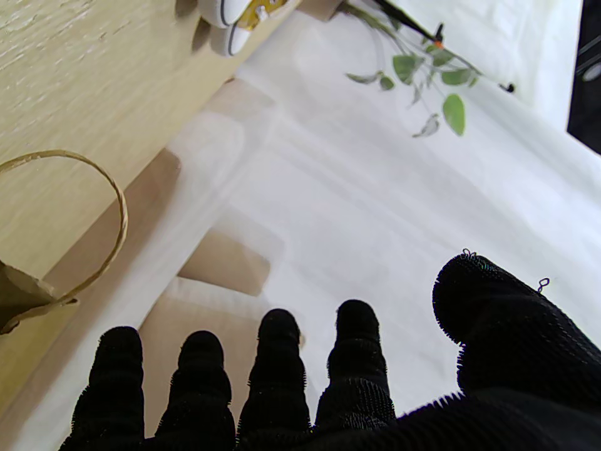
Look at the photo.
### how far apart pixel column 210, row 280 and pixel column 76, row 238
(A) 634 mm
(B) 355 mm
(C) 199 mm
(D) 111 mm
(C)

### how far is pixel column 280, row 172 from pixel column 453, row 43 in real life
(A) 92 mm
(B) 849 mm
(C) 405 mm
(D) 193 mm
(B)

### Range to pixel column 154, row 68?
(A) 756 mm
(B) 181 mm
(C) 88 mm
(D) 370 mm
(D)

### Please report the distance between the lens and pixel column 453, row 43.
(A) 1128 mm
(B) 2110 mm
(A)

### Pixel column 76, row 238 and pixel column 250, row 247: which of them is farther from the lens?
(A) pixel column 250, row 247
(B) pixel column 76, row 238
(A)

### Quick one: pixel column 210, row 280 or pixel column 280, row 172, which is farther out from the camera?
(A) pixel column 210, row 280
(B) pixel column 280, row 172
(B)

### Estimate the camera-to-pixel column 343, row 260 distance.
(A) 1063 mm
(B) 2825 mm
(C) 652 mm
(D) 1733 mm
(C)

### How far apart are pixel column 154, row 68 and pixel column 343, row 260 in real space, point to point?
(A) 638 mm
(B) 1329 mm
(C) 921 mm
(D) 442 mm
(D)

